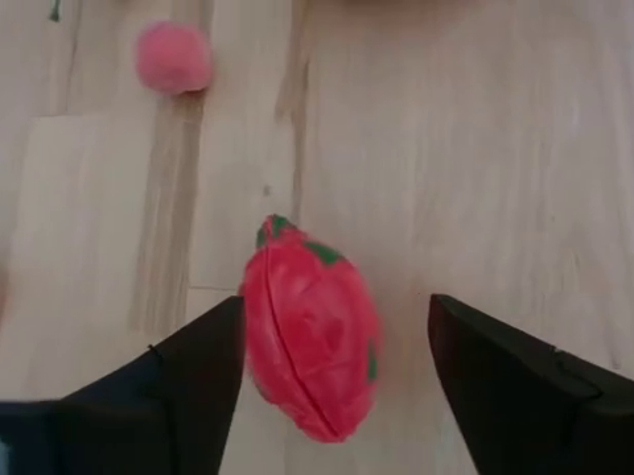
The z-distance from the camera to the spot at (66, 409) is 3.7 cm.
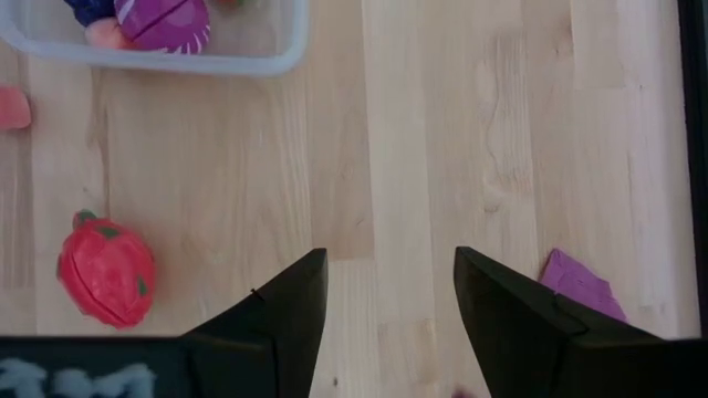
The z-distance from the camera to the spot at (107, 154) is 24.9 cm.
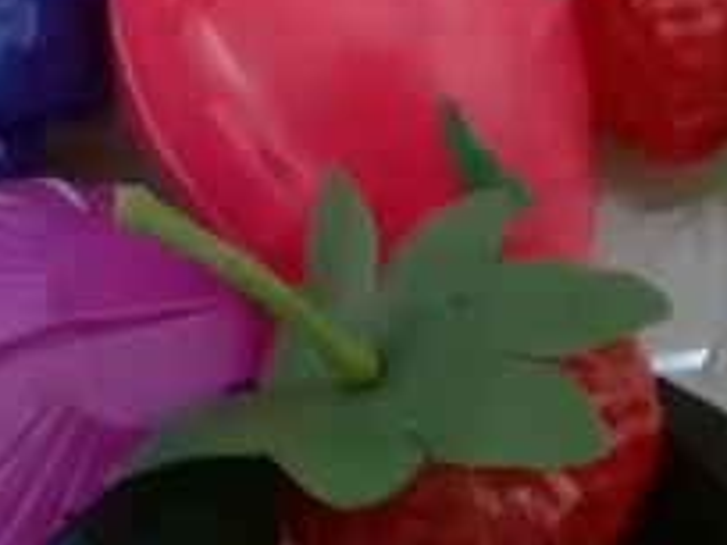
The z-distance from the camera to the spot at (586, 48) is 12.7 cm.
